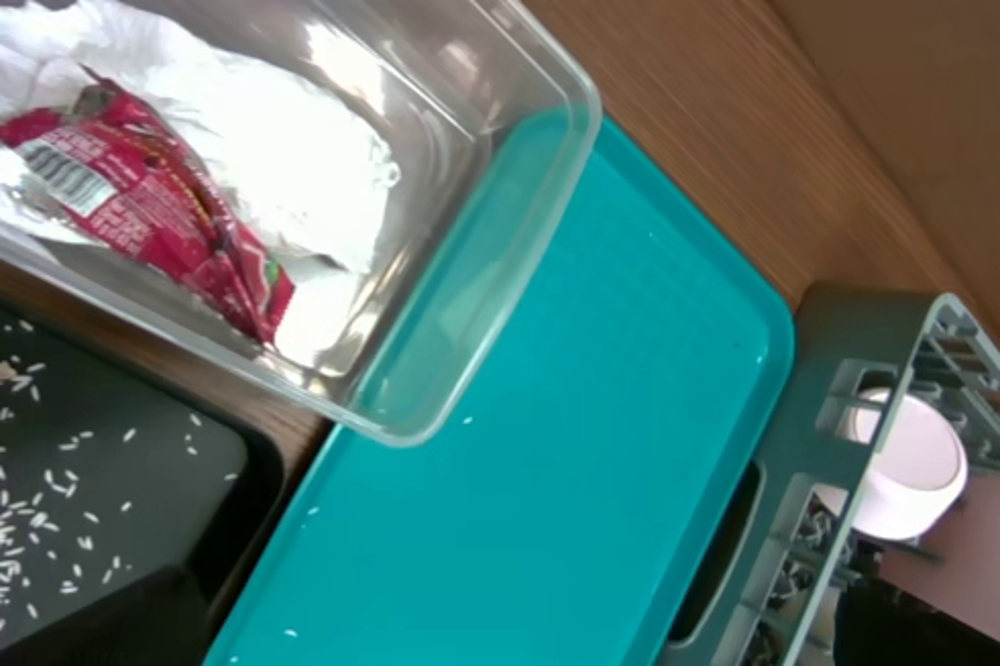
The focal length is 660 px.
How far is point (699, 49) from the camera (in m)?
0.462
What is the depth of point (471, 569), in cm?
41.1
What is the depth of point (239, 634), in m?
0.342
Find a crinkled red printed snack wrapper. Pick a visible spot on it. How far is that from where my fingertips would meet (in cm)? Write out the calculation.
Where the fingertips would meet: pixel (518, 603), depth ≈ 9.5 cm
Crinkled red printed snack wrapper: pixel (121, 174), depth ≈ 24.8 cm
Forward = object depth - fingertip depth = 24.8 - 9.5 = 15.3 cm
Right of the fingertips ≈ -15.2 cm
Down from the fingertips ≈ -10.8 cm
Distance = √(forward² + right² + down²) = √(15.3² + (-15.2)² + (-10.8)²) = 24.1 cm
